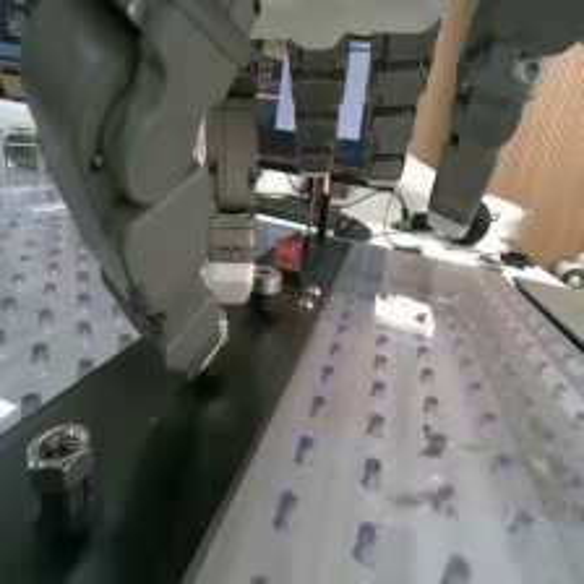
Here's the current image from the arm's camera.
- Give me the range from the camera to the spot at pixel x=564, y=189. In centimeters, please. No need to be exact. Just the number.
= 228
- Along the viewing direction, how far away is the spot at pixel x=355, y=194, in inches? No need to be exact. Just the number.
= 48
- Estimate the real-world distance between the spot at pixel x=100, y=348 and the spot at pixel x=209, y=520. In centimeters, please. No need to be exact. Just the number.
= 10
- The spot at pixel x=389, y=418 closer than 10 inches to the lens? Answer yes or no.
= Yes
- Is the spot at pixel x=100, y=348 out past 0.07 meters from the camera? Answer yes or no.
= Yes
